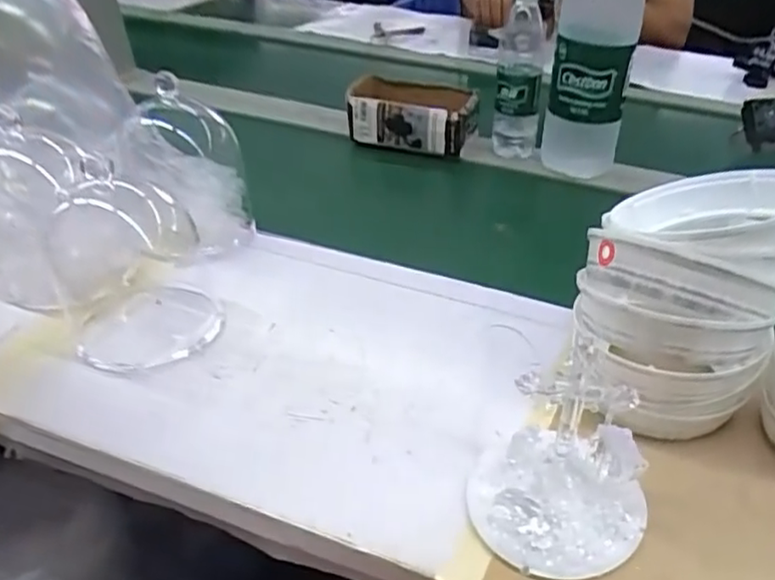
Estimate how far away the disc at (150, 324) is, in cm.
64.4
